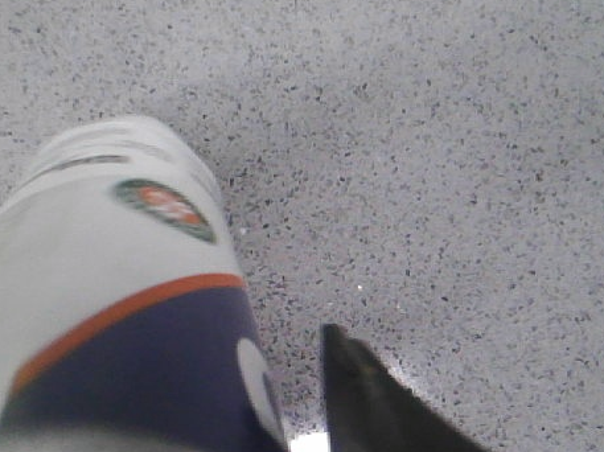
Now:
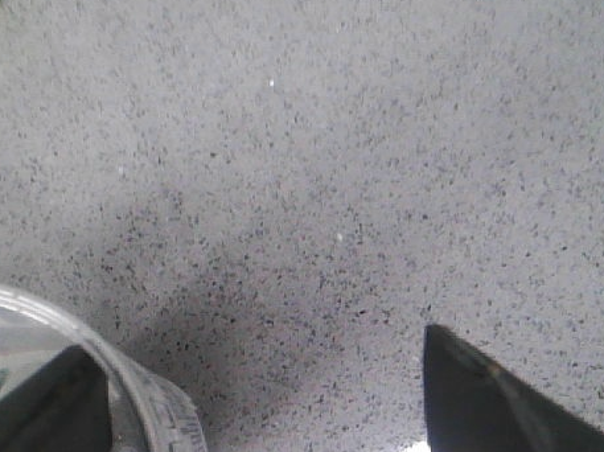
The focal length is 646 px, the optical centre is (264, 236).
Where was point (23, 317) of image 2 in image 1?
moved
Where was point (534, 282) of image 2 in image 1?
[477, 61]
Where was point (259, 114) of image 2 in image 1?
out of view
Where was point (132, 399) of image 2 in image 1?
moved
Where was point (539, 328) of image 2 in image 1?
[479, 108]
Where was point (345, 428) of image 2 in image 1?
[267, 201]
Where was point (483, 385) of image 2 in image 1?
on the gripper
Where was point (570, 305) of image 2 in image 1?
[513, 86]
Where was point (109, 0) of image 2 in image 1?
out of view
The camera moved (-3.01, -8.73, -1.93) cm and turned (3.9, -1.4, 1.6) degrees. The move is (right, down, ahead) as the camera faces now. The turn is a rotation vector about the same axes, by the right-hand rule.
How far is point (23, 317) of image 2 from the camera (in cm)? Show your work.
Match in image 1: it moved, so can't triangulate
Depth by eye ≈ 12.0 cm
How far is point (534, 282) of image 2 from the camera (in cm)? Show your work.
Match in image 1: (477, 61)
Lens distortion: small
With the camera's turn undone = (477, 61) rotated by (-3.9, 1.4, -1.6) degrees = (487, 100)
Parallax in y = 100 - 282 = -182 px
Pixels from centre = 100 - 236 = -136 px
Depth = (focal length × move down - pixels from centre × move ahead) / parallax = (646 × (-8.73) - (-136) × (-1.93)) / (-182) = (-5639.58 - 262.48) / (-182) = -5902.06 / (-182) = 32.4 cm
